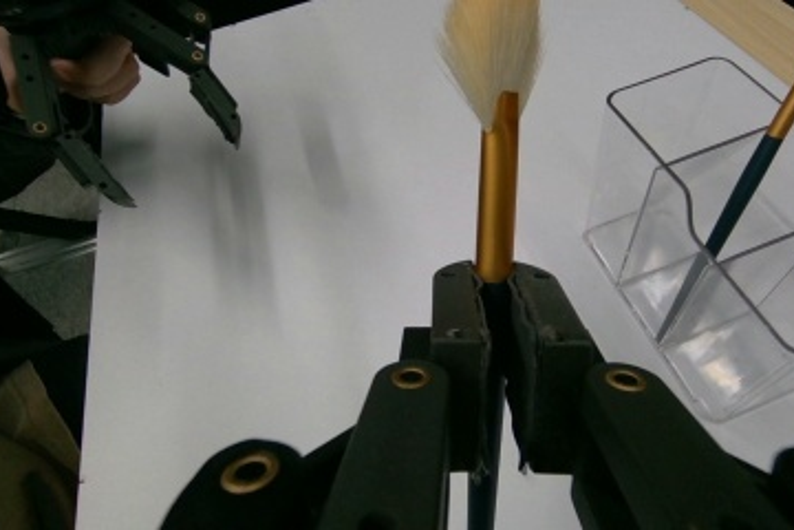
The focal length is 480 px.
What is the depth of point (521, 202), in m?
0.311
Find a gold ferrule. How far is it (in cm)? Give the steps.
Location: (499, 138)
Edge pixels: (493, 281), (502, 94)
Size in pixels = √((502 − 493)² + (281 − 94)²) = 187 px
True size ≈ 3.6 cm
Distance from the camera = focal length × true size ÷ size in pixels = 480 × 3.6 ÷ 187 = 9.2 cm
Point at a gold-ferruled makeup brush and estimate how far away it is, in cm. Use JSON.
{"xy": [490, 38], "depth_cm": 8.7}
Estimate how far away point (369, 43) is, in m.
0.429
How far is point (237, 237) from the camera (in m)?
0.328
